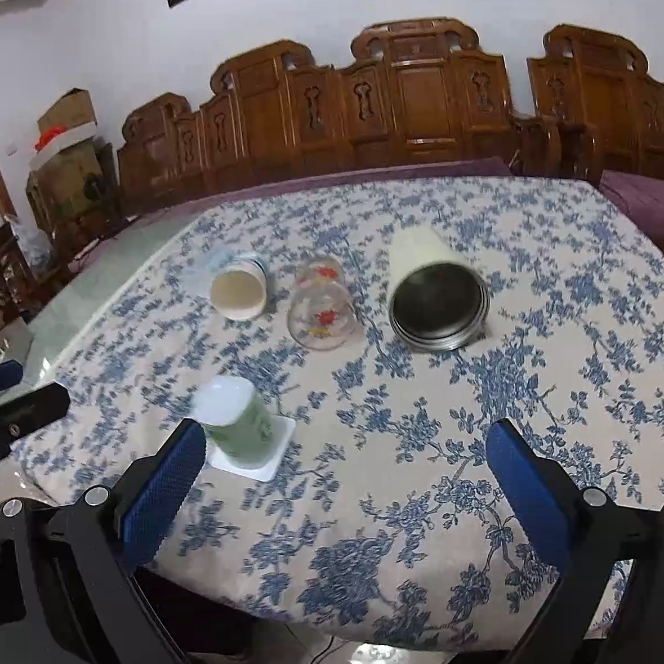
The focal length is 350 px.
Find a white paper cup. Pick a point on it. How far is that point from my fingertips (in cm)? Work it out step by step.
Where the fingertips would meet: pixel (348, 422), depth ≈ 12.9 cm
White paper cup: pixel (239, 286), depth ≈ 40.4 cm
Ahead = object depth − fingertip depth = 40.4 − 12.9 = 27.5 cm
Right of the fingertips ≈ -12.9 cm
Down from the fingertips ≈ -8.5 cm
Straight-line distance = √(ahead² + right² + down²) = √(27.5² + (-12.9)² + (-8.5)²) = 31.5 cm
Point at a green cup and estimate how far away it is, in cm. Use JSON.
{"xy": [233, 415], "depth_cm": 22.3}
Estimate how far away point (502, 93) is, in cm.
104.2
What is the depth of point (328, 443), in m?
0.262
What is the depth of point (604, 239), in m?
0.422
